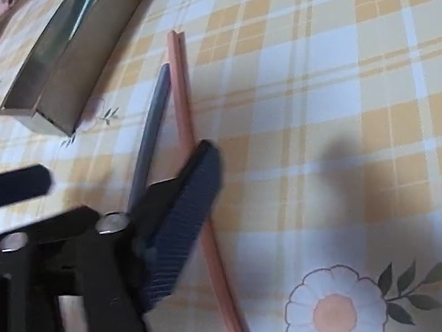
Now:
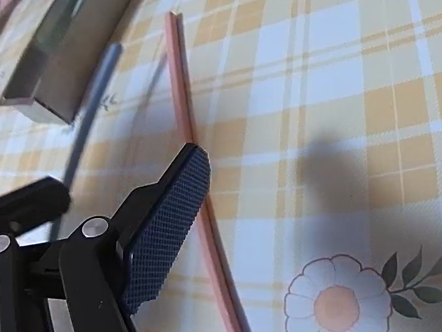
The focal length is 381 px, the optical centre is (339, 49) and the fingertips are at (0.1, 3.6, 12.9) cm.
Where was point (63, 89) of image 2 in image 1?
[64, 101]
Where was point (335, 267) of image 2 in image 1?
[333, 276]
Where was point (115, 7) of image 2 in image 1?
[116, 23]
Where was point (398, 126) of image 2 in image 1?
[393, 145]
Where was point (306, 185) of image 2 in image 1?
[306, 200]
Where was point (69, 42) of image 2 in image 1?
[70, 55]
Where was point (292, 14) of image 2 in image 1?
[292, 37]
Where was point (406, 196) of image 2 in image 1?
[401, 210]
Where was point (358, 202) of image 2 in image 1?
[355, 216]
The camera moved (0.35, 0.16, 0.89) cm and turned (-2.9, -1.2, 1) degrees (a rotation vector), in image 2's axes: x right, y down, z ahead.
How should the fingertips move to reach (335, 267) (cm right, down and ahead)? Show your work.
In image 1: (333, 276)
Lens distortion: too large to triangulate
Depth by eye ≈ 11.5 cm
Right of the camera ≈ -0.1 cm
Down from the camera ≈ 7.4 cm
Offset = (right, down, depth) − fingertips = (-0.1, 7.4, 11.5) − (0.1, 3.6, 12.9) = (-0.2, 3.8, -1.4) cm
Is that point where the fingertips would close? no
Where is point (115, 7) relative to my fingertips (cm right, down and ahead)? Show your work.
In image 1: (116, 23)
Lens distortion: too large to triangulate
Depth by eye ≈ 28.2 cm
Right of the camera ≈ -19.0 cm
Down from the camera ≈ -3.6 cm
Offset = (right, down, depth) − fingertips = (-19.0, -3.6, 28.2) − (0.1, 3.6, 12.9) = (-19.1, -7.2, 15.3) cm
Is that point where the fingertips would close? no
